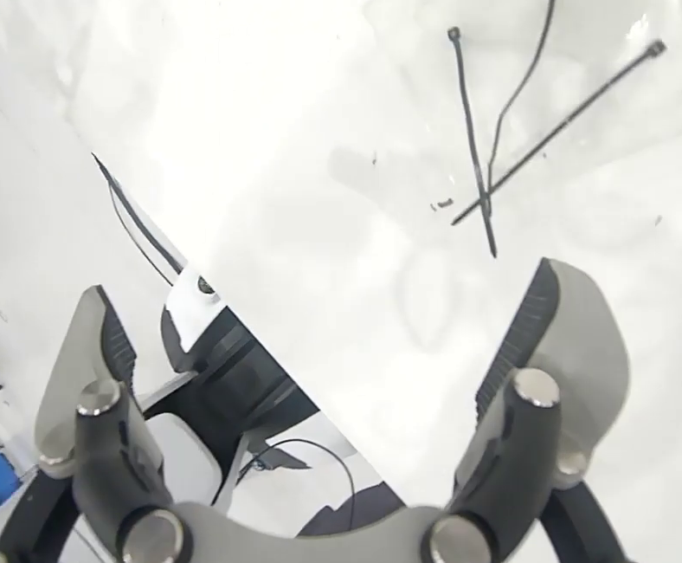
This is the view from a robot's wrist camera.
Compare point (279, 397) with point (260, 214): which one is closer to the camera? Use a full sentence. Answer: Between point (279, 397) and point (260, 214), the one that comes first in depth is point (260, 214).
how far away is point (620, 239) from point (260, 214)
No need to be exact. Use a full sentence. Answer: A string stretched from point (260, 214) to point (620, 239) would measure 20 cm.
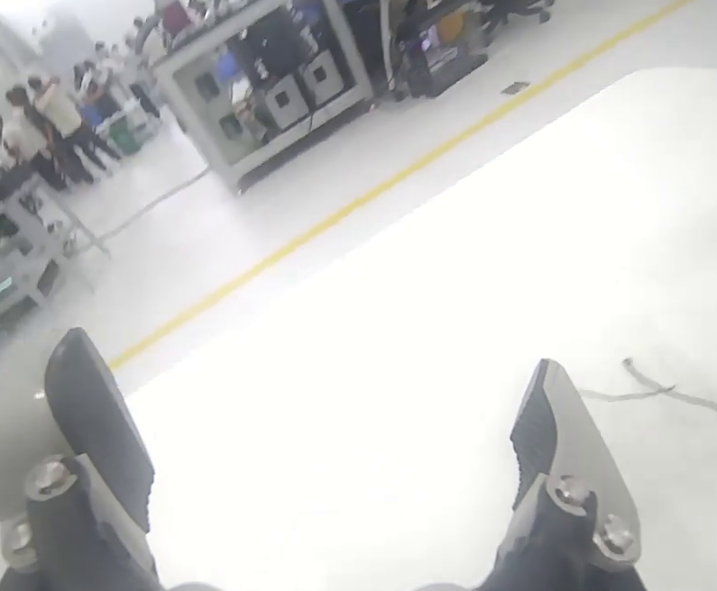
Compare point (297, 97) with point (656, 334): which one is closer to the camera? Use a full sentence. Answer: Between point (297, 97) and point (656, 334), the one that comes first in depth is point (656, 334).
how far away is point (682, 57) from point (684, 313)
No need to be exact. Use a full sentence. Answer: A string stretched from point (684, 313) to point (682, 57) would measure 231 cm.
